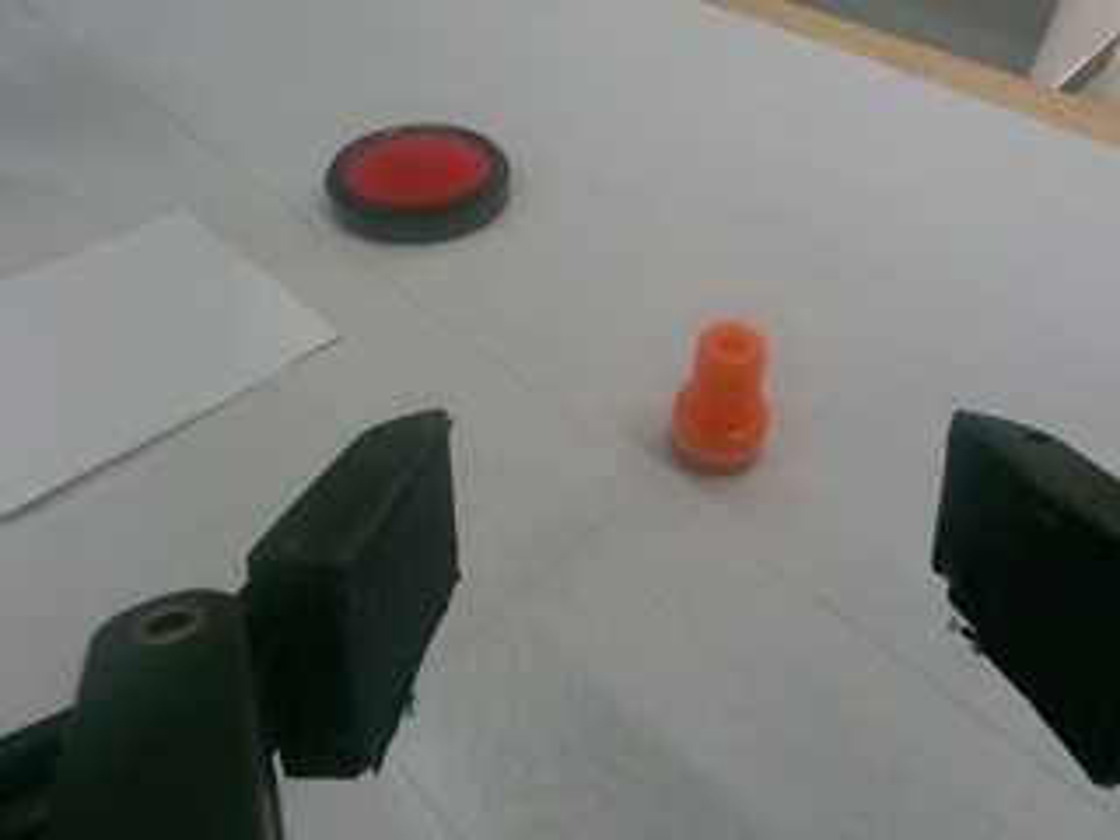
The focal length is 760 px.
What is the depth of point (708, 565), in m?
0.190
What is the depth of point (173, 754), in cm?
5.1
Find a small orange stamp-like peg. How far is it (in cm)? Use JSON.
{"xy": [722, 400], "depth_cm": 19.5}
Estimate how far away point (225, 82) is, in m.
0.365
